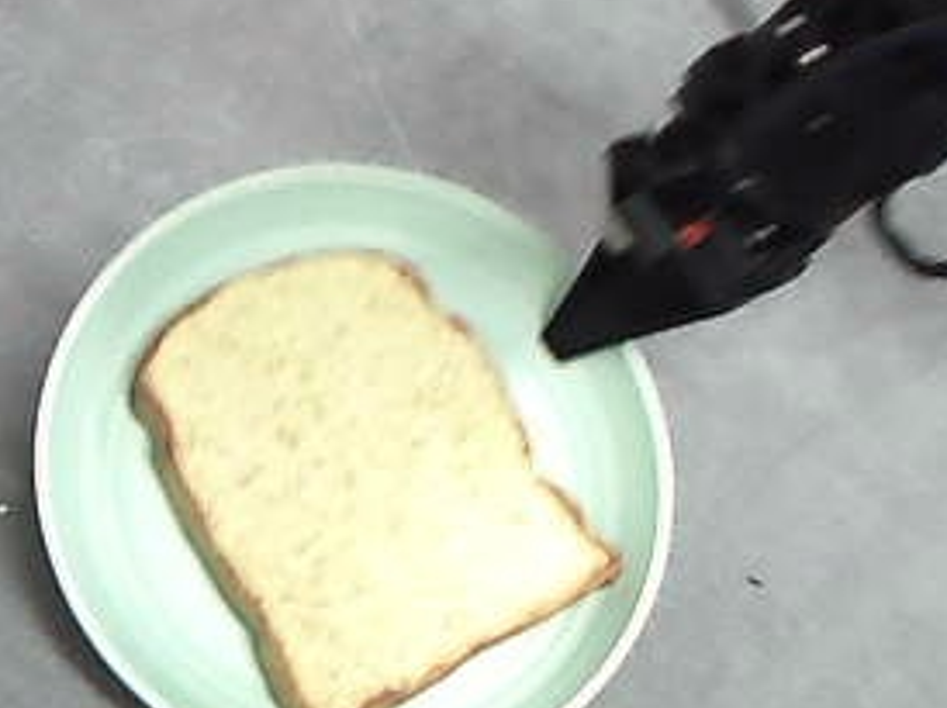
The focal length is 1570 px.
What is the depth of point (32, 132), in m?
0.629
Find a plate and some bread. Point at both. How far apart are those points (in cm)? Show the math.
Plate: pixel (146, 606), depth ~ 51.0 cm
Bread: pixel (371, 512), depth ~ 52.8 cm
Offset in the image plane ~ 7.8 cm
Depth offset = 52.8 - 51.0 = 1.8 cm
Distance = sqrt(offset in the image plane**2 + depth offset**2) = sqrt(7.8**2 + 1.8**2) = 8.0 cm
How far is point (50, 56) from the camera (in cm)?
65.5
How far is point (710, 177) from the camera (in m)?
0.472
